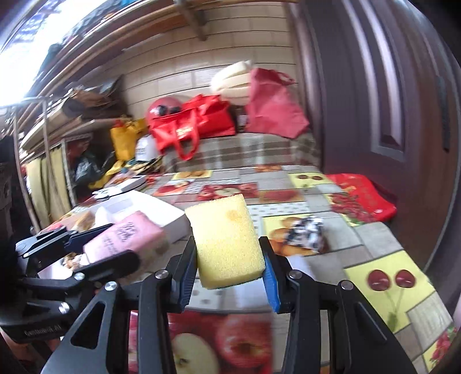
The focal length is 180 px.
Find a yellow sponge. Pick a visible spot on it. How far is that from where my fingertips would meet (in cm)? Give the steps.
Where the fingertips would meet: at (229, 244), depth ≈ 12.9 cm
Yellow sponge: at (229, 255), depth ≈ 10.2 cm
Ahead = object depth − fingertip depth = 10.2 − 12.9 = -2.7 cm
Right of the fingertips ≈ 0.0 cm
Down from the fingertips ≈ -0.1 cm
Total distance = √(ahead² + right² + down²) = √((-2.7)² + 0.0² + (-0.1)²) = 2.7 cm
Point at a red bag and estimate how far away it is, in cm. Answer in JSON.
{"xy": [204, 117], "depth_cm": 72.4}
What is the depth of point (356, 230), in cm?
24.6
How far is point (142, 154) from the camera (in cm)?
92.8
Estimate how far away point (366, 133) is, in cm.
55.8
